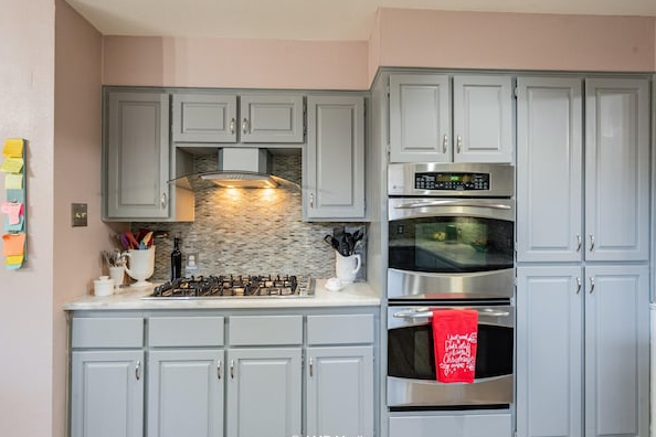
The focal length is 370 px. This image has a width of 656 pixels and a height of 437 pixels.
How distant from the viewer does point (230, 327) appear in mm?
2096

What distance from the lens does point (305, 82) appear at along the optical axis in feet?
8.10

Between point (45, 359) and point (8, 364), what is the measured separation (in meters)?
0.20

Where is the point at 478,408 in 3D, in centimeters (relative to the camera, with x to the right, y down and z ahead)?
(86, 108, 213)

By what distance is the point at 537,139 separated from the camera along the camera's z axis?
83.5 inches

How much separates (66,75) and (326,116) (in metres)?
1.50

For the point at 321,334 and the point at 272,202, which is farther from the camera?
the point at 272,202

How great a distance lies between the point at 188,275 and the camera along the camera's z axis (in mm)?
2740

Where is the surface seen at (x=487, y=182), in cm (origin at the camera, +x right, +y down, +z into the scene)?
(89, -20, 206)

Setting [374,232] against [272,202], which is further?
[272,202]

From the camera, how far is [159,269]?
9.01 ft

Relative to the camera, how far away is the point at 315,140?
2.46 meters

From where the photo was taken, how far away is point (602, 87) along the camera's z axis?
7.06ft

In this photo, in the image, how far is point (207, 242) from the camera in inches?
108

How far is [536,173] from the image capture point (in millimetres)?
2116

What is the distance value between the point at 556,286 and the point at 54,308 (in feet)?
9.04

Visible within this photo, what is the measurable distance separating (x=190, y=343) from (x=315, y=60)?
1922mm

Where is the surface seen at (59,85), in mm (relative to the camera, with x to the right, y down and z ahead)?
(-1450, -719, 2011)

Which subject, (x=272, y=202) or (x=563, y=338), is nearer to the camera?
(x=563, y=338)

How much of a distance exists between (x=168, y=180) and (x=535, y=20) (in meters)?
2.44

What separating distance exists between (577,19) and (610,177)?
949 millimetres
